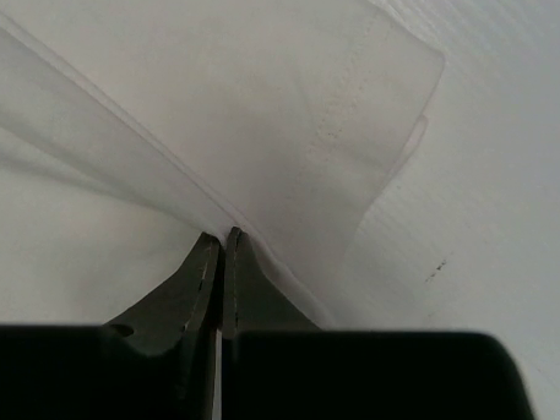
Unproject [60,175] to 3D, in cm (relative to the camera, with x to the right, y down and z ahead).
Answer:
(-7.4, -1.1, 15.6)

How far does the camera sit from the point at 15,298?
164 mm

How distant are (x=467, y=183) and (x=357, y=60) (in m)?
0.06

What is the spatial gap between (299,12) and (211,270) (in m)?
0.09

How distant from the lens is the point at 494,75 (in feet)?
0.53

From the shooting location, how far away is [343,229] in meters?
0.17

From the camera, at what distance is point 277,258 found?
0.16 meters

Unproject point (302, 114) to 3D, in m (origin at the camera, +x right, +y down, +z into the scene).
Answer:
(0.007, -0.032, 0.159)

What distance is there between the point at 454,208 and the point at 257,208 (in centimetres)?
6.6

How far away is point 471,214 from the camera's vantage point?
6.59 inches

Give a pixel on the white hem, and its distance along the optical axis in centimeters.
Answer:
(259, 109), 15.9 centimeters

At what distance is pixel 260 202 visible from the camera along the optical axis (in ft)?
0.53

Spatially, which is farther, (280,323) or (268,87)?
(268,87)

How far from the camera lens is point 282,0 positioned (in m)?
0.15

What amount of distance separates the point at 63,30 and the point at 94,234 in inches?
2.73

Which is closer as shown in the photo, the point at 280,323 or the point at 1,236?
the point at 280,323

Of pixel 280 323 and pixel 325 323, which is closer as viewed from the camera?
pixel 280 323

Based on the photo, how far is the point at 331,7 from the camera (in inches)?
6.14
